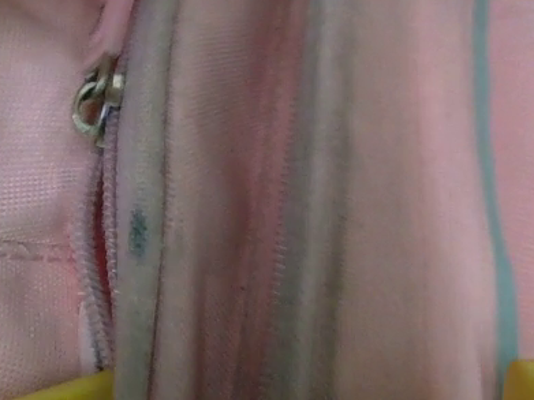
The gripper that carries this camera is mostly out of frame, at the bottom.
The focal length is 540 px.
> Should the hand be moved left or right to match up with the bag near <417, 133>?
Right
> Compute the distance along the gripper's forward axis from the finger tips to the bag near <417, 133>. Report lengths in millimetres.
38mm
> Which way, up or down in the wrist camera picture, should the jaws move so they point straight at the bag near <417, 133>?
Up
